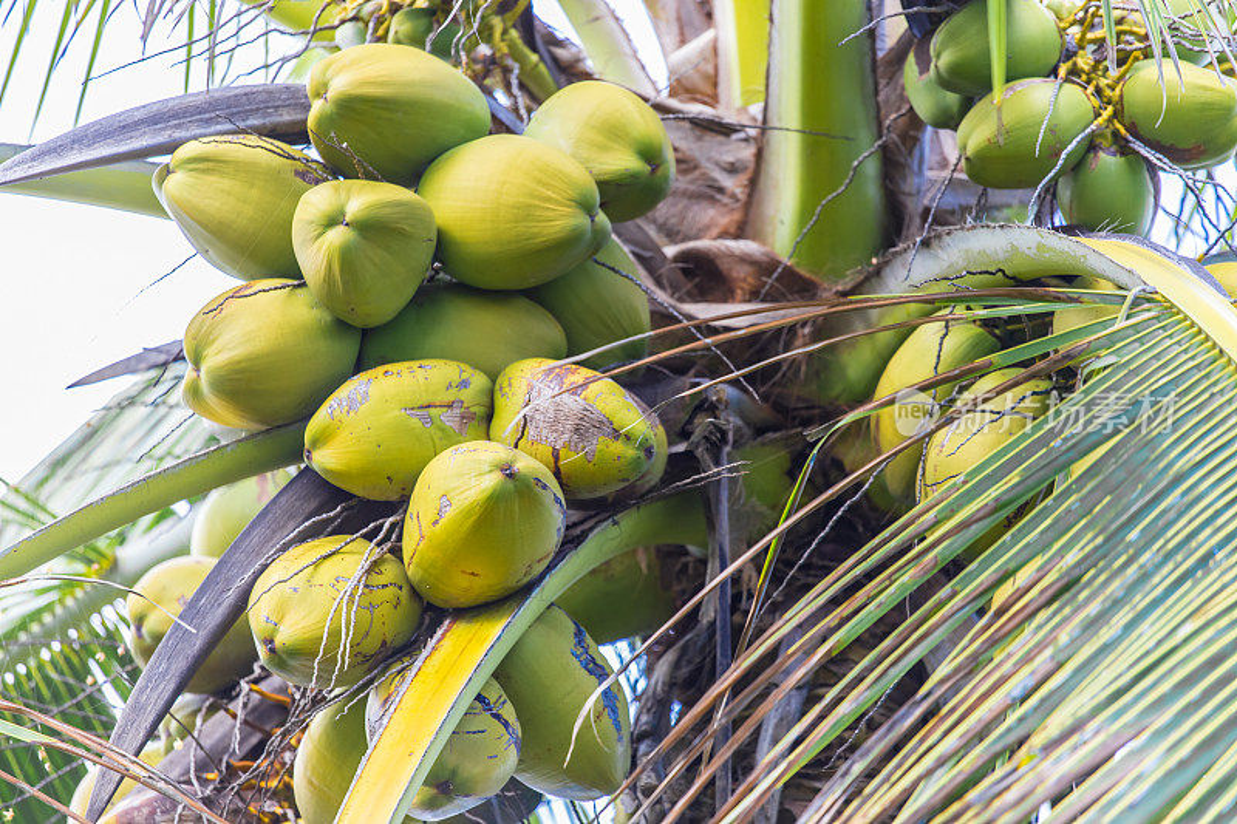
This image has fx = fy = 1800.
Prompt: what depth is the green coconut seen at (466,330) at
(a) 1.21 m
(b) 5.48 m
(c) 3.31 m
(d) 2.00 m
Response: (d) 2.00 m

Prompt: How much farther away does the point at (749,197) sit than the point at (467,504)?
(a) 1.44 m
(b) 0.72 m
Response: (b) 0.72 m

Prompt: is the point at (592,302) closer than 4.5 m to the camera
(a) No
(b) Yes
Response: (b) Yes

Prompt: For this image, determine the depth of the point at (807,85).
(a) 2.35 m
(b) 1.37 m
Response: (a) 2.35 m

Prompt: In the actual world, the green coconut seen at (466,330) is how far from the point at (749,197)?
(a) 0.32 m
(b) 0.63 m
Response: (b) 0.63 m

